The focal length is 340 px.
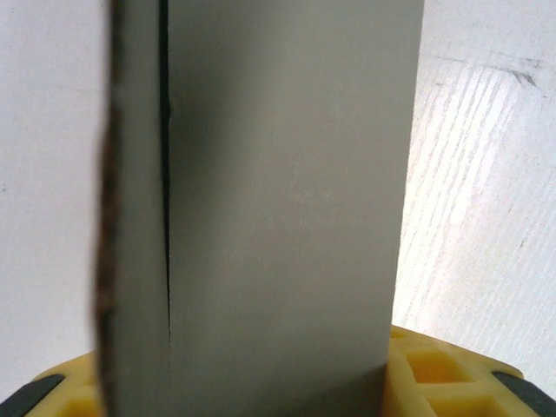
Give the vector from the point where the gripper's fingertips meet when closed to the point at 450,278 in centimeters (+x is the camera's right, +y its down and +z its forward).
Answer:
(8.5, 0.0, 7.4)

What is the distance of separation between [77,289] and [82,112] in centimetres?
8.5

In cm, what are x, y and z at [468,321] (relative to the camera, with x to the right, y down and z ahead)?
(9.8, 5.7, 17.0)

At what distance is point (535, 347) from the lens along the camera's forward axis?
0.566 feet

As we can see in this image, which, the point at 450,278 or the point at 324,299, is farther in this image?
the point at 450,278

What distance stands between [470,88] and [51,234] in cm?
20.7

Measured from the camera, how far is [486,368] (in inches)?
2.53

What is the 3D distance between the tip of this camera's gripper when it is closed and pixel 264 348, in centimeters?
3.3

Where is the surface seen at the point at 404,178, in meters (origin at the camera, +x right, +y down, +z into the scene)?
(0.024, -0.005, 0.062)

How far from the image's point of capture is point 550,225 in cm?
16.2

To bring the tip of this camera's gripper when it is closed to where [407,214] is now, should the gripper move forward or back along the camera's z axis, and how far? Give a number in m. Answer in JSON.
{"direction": "forward", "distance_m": 0.068}

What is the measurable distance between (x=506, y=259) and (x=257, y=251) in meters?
0.16

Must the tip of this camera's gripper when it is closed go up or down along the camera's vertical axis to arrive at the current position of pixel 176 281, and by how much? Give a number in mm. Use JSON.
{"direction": "up", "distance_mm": 22}

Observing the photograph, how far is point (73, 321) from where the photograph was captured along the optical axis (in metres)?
0.17

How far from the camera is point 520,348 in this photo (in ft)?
0.57

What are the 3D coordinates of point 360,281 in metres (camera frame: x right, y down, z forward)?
(0.016, 0.013, 0.063)

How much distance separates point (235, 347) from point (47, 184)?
0.14 meters

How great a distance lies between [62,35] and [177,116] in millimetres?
135

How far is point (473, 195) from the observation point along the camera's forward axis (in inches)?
6.30

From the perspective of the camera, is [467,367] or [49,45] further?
[49,45]

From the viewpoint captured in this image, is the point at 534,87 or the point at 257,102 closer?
the point at 257,102

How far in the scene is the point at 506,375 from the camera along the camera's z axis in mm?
62

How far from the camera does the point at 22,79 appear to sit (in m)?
0.15

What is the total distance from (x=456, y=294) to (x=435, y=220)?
0.132 feet

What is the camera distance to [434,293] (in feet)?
0.55
